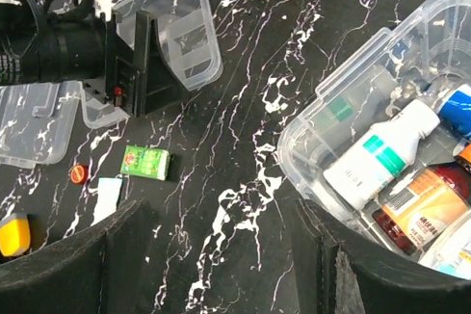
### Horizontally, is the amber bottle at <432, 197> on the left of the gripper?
nope

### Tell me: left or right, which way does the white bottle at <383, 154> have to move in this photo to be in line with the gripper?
left

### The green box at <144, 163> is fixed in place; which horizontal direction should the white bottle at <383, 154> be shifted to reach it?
left

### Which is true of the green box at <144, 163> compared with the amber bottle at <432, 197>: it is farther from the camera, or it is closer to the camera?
farther

